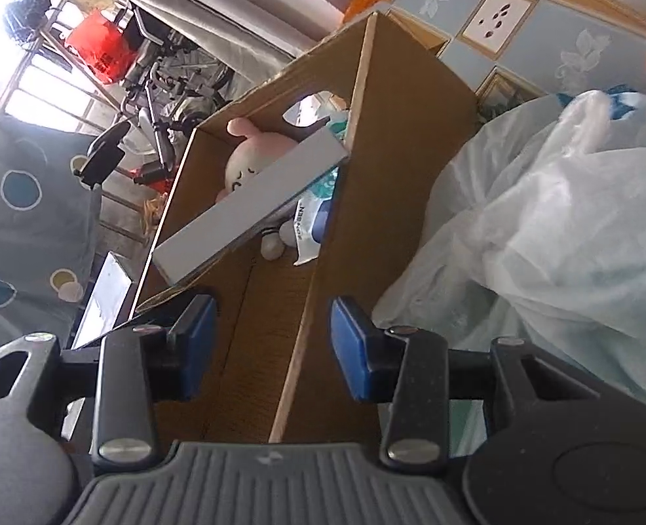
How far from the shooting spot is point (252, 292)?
499 mm

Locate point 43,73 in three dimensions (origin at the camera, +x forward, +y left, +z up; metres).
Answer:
(2.055, 1.414, 0.932)

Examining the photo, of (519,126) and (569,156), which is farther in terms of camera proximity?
(519,126)

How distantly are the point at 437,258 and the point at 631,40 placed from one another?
0.706 feet

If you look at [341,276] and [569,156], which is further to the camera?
[341,276]

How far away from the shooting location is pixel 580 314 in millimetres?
152

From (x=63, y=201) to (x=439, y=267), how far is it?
7.662 ft

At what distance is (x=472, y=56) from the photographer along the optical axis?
380 mm

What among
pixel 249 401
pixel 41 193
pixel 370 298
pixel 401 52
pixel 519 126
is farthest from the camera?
pixel 41 193

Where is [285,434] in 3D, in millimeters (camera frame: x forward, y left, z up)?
(227, 16, -84)

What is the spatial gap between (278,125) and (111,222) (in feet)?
6.909

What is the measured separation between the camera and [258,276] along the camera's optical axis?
0.504m

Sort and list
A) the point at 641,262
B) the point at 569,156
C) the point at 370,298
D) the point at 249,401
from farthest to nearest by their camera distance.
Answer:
the point at 249,401 > the point at 370,298 > the point at 569,156 > the point at 641,262

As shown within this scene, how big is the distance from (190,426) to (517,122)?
40.0 cm

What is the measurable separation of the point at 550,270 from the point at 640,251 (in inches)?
1.39

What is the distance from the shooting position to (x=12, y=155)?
1975mm

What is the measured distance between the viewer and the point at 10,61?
1.947 m

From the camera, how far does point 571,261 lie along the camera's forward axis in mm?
155

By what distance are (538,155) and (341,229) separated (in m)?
0.108

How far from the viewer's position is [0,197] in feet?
6.367

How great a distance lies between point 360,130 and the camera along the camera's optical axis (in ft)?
0.889

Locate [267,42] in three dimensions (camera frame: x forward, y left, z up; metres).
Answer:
(1.543, 0.181, 0.748)

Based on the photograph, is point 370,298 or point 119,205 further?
point 119,205
